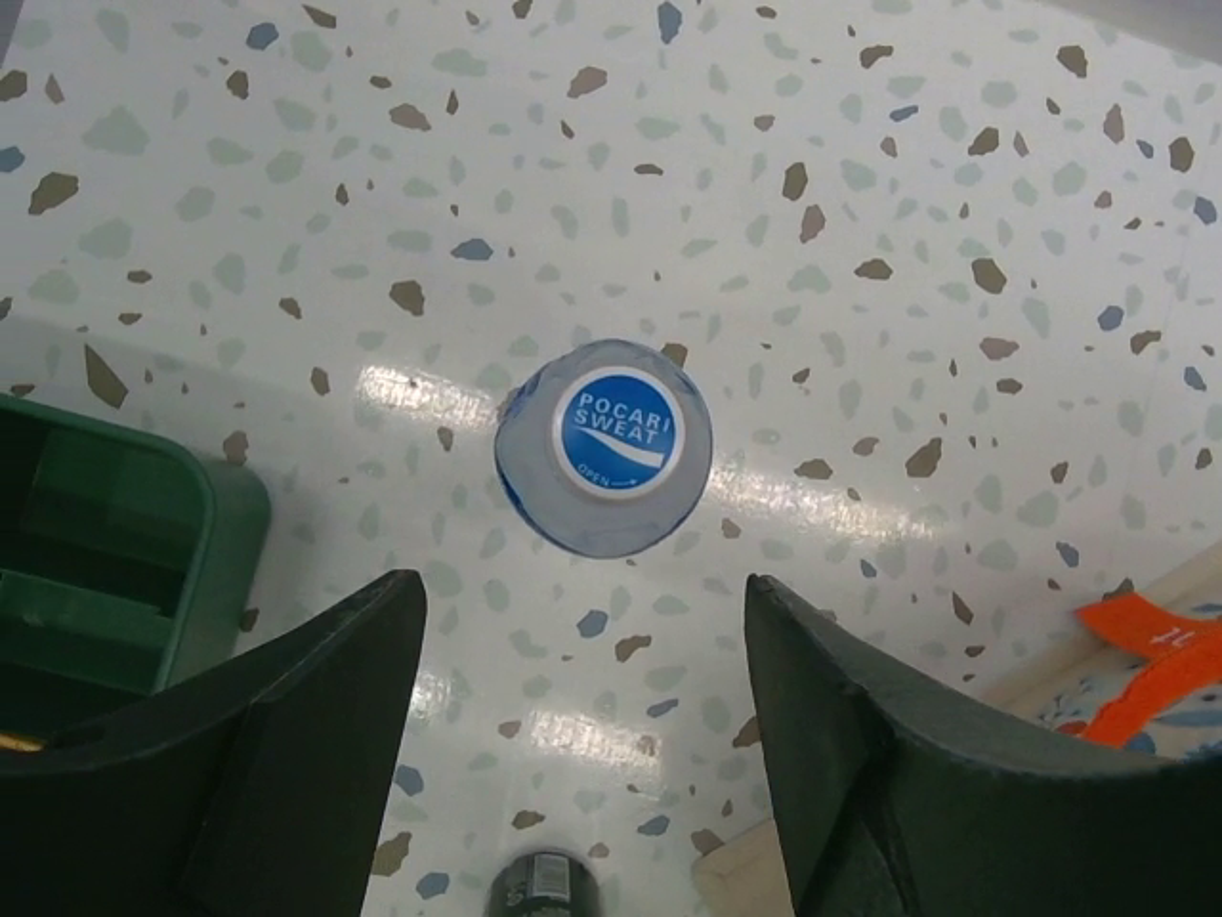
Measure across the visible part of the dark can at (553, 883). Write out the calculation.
Physical span ~ 4.8 cm
Edge pixels: (493, 883), (596, 883)
Span in the image = 596 - 493 = 103 px
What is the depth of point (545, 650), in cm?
36.1
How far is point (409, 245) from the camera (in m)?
0.362
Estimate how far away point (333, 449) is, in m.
0.356
